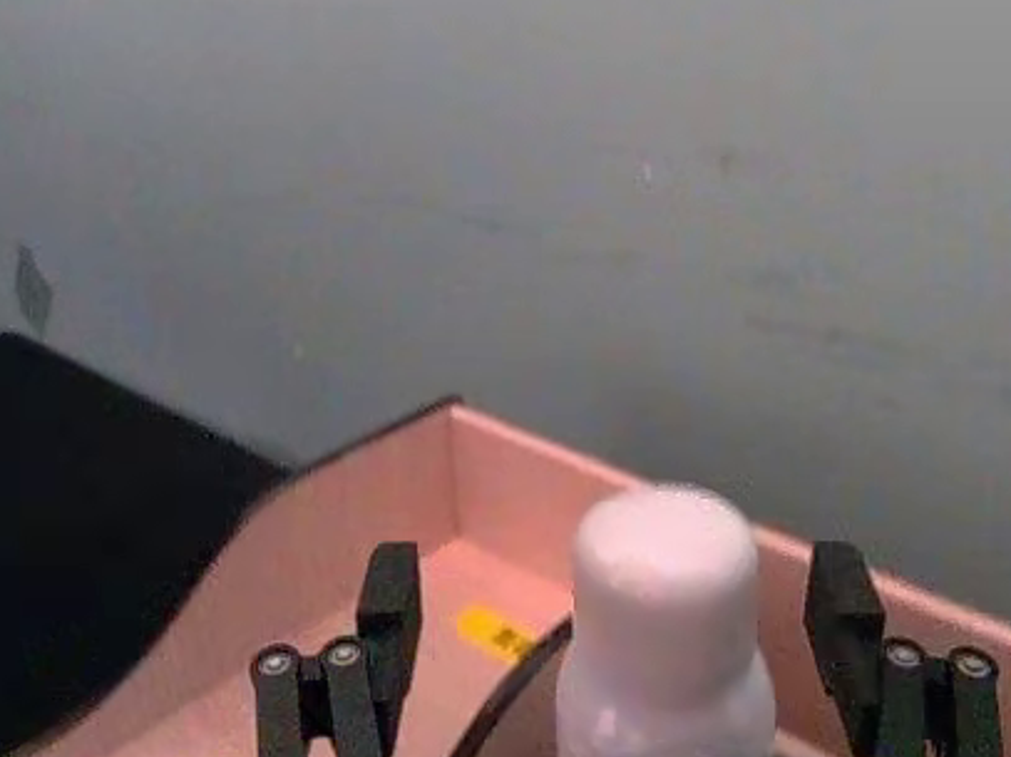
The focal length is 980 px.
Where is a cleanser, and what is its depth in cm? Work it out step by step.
Pixel: (657, 634)
Endpoints: (575, 625), (758, 637)
Size in pixels = √((758 - 575)² + (637 - 625)²) = 183 px
True size ≈ 3.5 cm
Distance = focal length × true size / size in pixels = 980 × 3.5 / 183 = 18.7 cm
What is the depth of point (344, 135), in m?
0.473
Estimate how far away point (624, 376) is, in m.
0.406
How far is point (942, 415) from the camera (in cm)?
32.3
